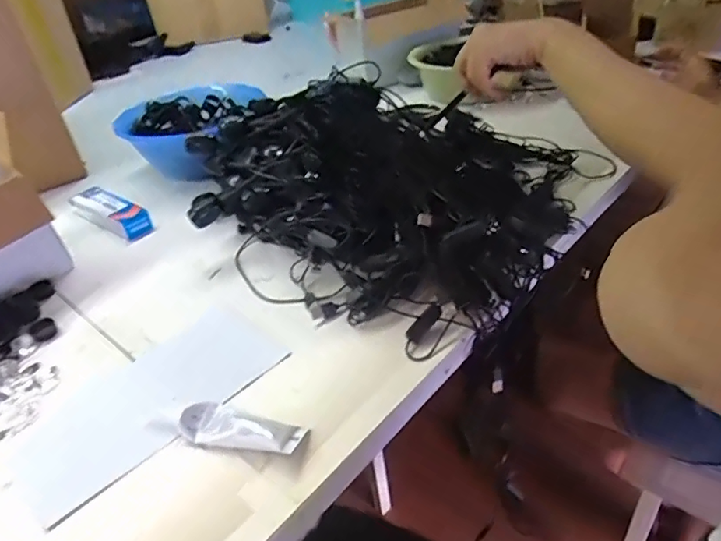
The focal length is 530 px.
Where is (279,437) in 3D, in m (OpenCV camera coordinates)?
(-0.064, 0.134, 0.426)

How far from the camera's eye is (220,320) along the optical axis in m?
0.579

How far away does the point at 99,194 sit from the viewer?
0.800 metres

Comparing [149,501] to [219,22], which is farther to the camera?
[219,22]

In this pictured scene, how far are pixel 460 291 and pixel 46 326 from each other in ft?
1.491

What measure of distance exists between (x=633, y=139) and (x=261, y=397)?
410 mm

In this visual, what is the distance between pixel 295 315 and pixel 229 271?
0.127 meters

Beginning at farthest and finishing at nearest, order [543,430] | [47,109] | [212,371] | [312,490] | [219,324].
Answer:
[543,430], [47,109], [219,324], [212,371], [312,490]

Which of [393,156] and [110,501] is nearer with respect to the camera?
[110,501]

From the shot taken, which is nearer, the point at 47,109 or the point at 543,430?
the point at 47,109

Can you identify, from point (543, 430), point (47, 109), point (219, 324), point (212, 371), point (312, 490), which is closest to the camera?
point (312, 490)

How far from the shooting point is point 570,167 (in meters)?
0.738

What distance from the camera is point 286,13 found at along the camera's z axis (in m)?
1.893

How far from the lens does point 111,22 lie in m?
2.120

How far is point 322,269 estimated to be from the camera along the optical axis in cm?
59.4

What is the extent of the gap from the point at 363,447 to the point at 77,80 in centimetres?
129.4

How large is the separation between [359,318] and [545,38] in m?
0.310

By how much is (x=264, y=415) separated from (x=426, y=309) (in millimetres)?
181

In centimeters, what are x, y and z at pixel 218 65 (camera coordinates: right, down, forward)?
(-42.1, -60.7, 157.8)

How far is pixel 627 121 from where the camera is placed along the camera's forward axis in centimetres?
46.4

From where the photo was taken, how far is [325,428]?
448 mm

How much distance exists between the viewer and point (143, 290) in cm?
65.2

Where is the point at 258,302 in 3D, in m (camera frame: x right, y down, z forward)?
(-0.113, 0.035, 0.595)
